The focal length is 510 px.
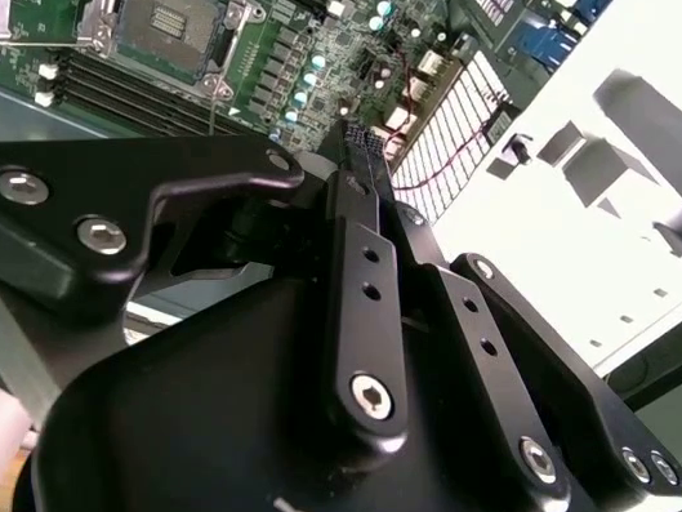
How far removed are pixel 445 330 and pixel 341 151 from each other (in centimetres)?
7.7

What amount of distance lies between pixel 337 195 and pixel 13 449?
0.429 meters

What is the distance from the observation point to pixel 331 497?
0.210 ft

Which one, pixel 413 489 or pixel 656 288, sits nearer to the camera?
pixel 413 489

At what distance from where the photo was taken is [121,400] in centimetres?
5.9

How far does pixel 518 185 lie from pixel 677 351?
1715 millimetres

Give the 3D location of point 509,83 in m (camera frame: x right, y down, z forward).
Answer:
(0.076, -0.078, 0.233)

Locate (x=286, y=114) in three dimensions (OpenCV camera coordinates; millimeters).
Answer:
(-36, -94, 337)

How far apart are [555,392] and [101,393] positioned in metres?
0.089

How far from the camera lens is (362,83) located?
0.330 meters

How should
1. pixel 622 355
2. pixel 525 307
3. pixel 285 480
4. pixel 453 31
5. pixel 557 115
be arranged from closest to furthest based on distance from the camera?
pixel 285 480 < pixel 525 307 < pixel 557 115 < pixel 453 31 < pixel 622 355

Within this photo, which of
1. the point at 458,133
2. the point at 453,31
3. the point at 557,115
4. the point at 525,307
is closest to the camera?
the point at 525,307

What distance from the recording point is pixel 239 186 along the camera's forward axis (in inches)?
4.12

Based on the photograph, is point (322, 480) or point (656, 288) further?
point (656, 288)

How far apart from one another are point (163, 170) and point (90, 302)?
32 millimetres

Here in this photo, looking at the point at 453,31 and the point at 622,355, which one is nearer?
the point at 453,31

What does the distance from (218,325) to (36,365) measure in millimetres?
25

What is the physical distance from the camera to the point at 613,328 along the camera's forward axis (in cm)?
51.0

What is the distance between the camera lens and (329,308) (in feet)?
0.272

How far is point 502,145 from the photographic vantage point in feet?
0.639

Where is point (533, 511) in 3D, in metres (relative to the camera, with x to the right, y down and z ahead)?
(0.027, 0.035, 0.072)

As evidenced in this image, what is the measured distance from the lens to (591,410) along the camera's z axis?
3.99 inches

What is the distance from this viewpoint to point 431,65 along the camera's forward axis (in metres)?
0.308
